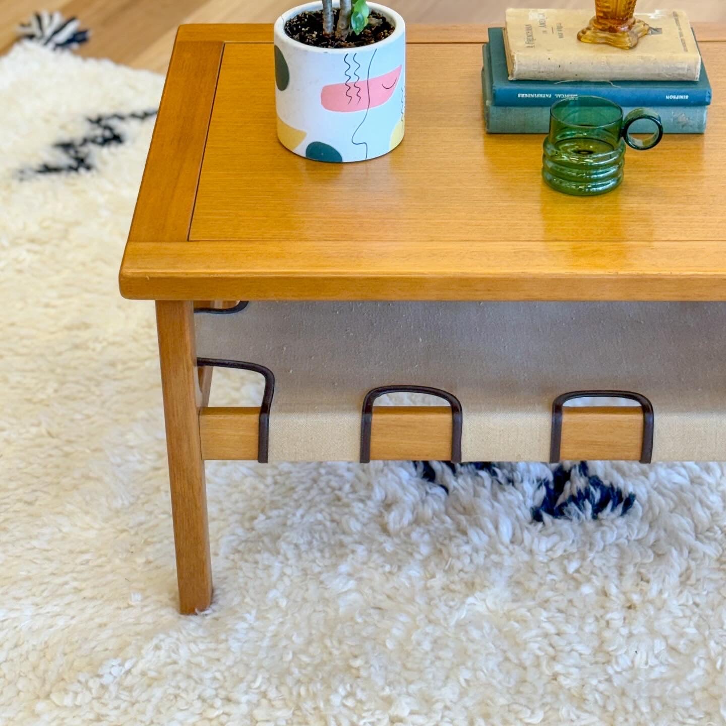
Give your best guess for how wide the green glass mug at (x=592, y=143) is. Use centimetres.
9.2 cm, roughly.
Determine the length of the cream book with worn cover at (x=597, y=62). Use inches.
7.3 in, roughly.
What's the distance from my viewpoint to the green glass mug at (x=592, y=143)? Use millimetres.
Around 1445 mm.
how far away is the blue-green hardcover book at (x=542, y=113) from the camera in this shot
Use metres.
About 1.523 m from the camera.
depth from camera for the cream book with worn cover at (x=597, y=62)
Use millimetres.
1508 mm.
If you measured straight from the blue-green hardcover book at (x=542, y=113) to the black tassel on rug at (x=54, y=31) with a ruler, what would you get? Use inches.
They're about 52.1 in apart.
